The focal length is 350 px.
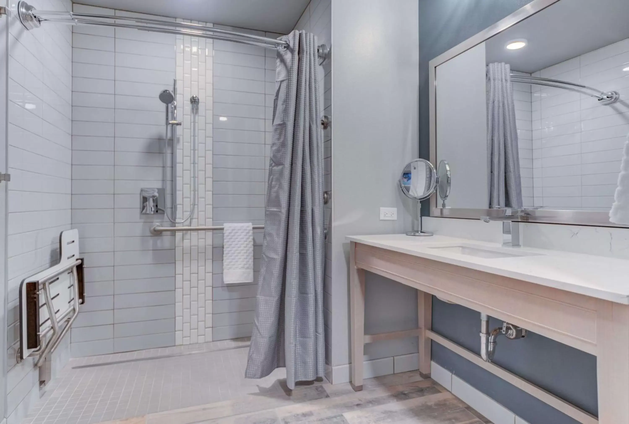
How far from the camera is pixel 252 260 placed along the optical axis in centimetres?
256

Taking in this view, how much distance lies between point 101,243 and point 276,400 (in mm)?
1580

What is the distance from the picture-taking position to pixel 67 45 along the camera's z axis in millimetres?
2244

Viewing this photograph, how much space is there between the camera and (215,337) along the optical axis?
2.63 m

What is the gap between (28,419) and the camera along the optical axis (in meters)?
1.62

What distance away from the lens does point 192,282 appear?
2586 millimetres

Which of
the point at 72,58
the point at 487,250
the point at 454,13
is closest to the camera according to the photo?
the point at 487,250

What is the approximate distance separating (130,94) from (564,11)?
2.50 m

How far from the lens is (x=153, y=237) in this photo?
249 cm

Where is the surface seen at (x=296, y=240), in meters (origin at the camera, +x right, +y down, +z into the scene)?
(-0.09, 0.15, 1.87)

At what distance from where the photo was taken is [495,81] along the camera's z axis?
1.66m

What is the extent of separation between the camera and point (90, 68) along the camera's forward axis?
236 cm

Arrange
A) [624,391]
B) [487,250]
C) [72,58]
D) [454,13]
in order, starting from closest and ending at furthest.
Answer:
[624,391]
[487,250]
[454,13]
[72,58]

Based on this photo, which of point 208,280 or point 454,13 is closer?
point 454,13

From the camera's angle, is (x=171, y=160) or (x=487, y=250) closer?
(x=487, y=250)

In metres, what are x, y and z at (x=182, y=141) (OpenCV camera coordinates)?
(-0.96, -0.52, 2.55)

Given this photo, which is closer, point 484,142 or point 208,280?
point 484,142

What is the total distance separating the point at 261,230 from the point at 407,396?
1.51m

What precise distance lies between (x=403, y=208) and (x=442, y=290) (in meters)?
0.87

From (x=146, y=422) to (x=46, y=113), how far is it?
1.70m

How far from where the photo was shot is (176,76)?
99.9 inches

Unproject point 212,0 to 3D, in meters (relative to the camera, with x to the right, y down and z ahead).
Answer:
(-0.68, -1.41, 2.33)

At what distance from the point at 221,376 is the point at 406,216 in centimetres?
147
